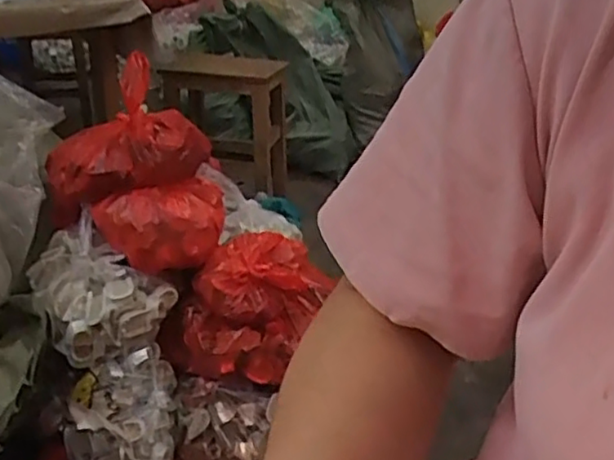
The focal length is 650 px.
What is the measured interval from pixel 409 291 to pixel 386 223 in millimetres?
32

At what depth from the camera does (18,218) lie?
3.263 feet

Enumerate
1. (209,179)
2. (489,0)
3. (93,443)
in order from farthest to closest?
(209,179)
(93,443)
(489,0)

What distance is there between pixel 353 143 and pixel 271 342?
6.026ft

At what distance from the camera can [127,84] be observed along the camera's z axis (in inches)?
46.29

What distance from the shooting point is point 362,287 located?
0.300 m

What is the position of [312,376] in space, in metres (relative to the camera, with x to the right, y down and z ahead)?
(0.002, 0.065, 0.290)

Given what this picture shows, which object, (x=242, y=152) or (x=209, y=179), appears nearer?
(x=209, y=179)

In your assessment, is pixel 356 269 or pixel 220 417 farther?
pixel 220 417

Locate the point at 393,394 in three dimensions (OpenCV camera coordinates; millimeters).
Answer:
(38, 72, 284)

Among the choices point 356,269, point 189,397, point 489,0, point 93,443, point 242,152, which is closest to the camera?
point 489,0

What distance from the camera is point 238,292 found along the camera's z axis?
3.450ft

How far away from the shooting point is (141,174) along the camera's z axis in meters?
1.085

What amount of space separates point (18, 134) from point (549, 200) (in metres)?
1.051

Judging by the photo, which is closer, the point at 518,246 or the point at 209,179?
the point at 518,246

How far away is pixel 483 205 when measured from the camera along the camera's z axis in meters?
0.251

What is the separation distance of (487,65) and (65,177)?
98.4cm

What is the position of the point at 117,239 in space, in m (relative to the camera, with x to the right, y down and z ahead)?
(-0.300, 0.015, 1.033)

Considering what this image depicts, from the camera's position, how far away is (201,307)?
1.109m

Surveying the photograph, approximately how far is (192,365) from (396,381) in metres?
0.857

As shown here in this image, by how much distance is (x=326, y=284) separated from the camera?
4.034ft

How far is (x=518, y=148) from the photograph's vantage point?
0.236 m

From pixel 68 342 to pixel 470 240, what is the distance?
2.892ft
